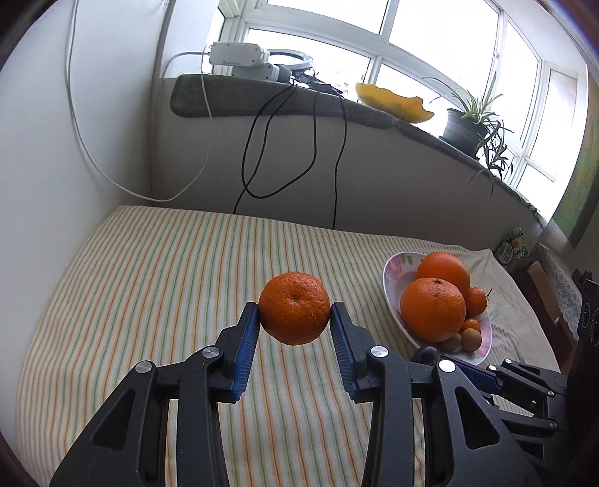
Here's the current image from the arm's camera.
(1) Would a gripper entering from the left border of the photo reach the potted plant sooner than one entering from the right border?
Solution: no
(2) Does the potted plant miss out on being the less distant of it and the orange mandarin near (294, 306) from the lens?
Solution: yes
(3) In a left-right flipped copy of this picture, which side would the orange mandarin near (294, 306) be on relative to the potted plant, left or right?
Solution: right
